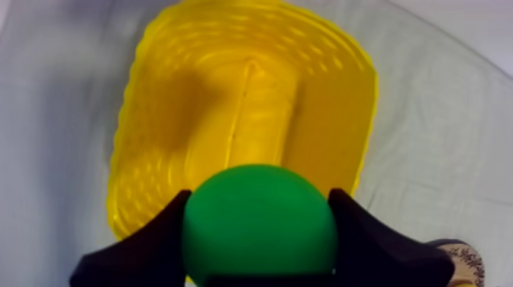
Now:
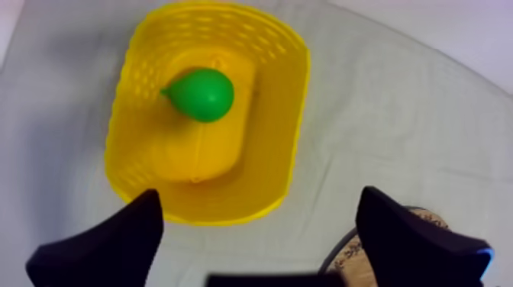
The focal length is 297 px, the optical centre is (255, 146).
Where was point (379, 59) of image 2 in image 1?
[436, 72]
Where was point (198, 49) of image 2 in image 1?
[228, 49]
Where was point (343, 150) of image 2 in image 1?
[388, 177]
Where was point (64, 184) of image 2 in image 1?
[65, 202]
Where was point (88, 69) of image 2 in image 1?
[90, 68]
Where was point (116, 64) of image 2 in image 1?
[124, 62]
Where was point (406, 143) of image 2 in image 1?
[453, 169]
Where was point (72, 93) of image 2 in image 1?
[72, 96]
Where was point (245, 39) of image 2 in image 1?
[291, 43]
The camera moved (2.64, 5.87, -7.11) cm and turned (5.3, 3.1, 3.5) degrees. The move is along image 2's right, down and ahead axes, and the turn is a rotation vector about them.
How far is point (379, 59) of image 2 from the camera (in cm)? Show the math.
In image 1: (436, 72)
Lens distortion: too large to triangulate
Depth ~ 45.2 cm
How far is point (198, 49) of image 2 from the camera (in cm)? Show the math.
In image 1: (228, 49)
Lens distortion: too large to triangulate
Depth ~ 37.6 cm
